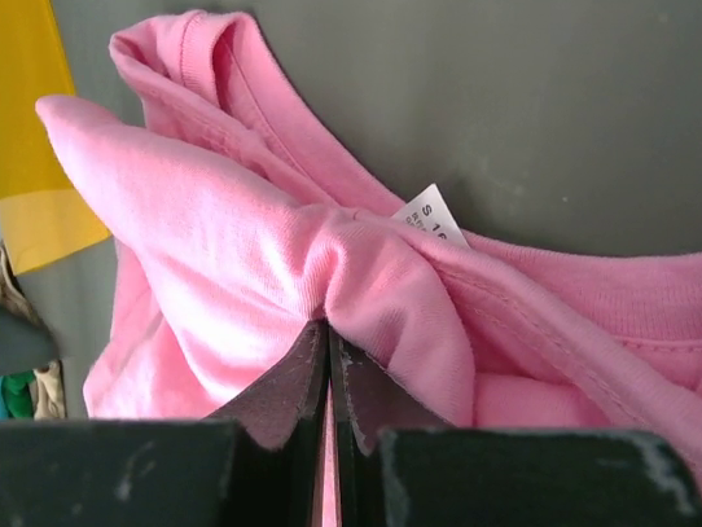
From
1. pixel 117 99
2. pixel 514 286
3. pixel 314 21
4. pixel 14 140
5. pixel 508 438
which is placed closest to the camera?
pixel 508 438

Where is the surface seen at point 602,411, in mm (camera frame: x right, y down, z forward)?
(50, 29, 101)

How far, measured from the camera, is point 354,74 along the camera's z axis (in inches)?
5.17

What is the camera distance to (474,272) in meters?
0.111

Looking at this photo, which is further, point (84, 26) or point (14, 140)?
point (14, 140)

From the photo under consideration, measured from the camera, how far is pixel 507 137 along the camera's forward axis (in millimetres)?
106

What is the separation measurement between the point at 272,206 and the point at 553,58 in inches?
2.65

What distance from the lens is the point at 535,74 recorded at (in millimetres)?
99

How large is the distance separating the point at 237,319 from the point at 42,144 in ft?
0.910

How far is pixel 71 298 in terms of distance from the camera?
15.37 inches

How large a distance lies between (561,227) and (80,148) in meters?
0.128

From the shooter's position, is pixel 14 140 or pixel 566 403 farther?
pixel 14 140

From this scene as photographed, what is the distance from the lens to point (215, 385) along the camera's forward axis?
16.6cm

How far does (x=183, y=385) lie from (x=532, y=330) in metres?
0.129

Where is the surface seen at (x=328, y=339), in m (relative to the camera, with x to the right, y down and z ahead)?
(-0.005, 0.018, 0.119)

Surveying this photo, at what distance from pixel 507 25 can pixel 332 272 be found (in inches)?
2.49

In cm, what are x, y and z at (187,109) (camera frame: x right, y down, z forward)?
(-5.1, -4.8, 15.7)

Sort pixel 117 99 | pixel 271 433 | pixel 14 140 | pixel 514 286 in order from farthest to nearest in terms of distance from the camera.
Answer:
pixel 14 140
pixel 117 99
pixel 514 286
pixel 271 433

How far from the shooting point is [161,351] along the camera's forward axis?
0.189 metres

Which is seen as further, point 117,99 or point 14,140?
point 14,140

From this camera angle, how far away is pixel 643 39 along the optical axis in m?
0.085

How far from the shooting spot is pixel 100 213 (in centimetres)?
15.0

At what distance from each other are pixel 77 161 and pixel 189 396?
89 mm
